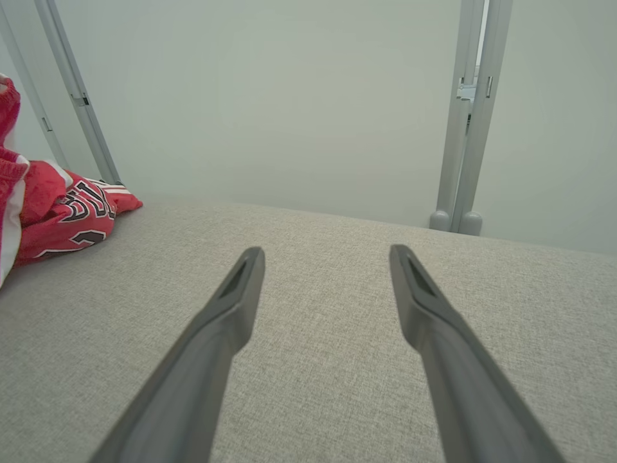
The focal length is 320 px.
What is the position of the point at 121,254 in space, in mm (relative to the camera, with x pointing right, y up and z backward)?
(-206, -26, -349)

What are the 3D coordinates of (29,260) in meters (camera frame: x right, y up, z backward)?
(-0.305, -0.031, -0.342)

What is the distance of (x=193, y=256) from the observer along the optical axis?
0.333m

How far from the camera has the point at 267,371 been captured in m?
0.210

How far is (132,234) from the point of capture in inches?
15.34

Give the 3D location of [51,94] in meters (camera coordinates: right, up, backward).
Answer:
(-0.632, 0.337, -0.767)

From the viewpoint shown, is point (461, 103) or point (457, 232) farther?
point (457, 232)

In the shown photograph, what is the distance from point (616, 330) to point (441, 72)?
1.541ft

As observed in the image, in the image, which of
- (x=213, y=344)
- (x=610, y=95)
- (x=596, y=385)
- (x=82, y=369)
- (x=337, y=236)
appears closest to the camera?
(x=213, y=344)

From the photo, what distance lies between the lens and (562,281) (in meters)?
0.260

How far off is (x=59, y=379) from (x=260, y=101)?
1.959ft

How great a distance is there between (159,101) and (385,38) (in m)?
0.545

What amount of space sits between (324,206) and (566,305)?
53.4 cm

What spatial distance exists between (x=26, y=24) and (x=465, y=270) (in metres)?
1.025

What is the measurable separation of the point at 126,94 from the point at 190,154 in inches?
8.55

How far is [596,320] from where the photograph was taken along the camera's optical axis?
0.713 feet

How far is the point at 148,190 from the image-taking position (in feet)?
3.008

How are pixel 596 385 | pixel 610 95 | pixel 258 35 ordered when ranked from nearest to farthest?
pixel 596 385 → pixel 610 95 → pixel 258 35

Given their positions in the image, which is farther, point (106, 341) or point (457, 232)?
point (457, 232)

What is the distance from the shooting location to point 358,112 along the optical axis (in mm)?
610

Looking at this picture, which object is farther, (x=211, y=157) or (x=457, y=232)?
(x=211, y=157)

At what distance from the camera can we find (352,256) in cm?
31.2

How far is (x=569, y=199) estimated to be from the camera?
534 millimetres
